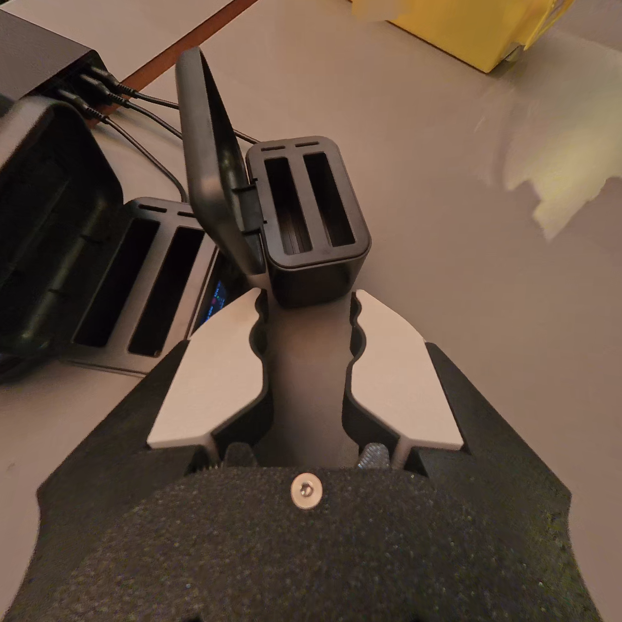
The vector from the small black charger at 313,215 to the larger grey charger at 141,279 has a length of 8 cm.
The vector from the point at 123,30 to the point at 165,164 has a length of 17 cm.
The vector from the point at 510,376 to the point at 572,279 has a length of 9 cm.
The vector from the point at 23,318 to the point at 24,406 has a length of 7 cm.
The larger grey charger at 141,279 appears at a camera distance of 11 cm.
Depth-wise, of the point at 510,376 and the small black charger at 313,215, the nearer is the small black charger at 313,215.
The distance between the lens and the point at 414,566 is 4 cm.
